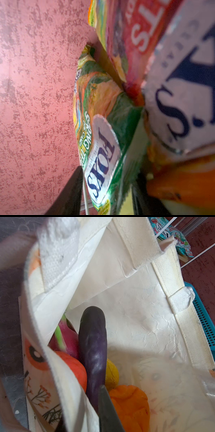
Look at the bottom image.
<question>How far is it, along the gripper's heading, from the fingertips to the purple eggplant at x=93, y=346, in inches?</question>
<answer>Looks like 4.5 inches.</answer>
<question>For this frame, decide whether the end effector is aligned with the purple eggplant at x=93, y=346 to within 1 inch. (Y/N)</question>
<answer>N</answer>
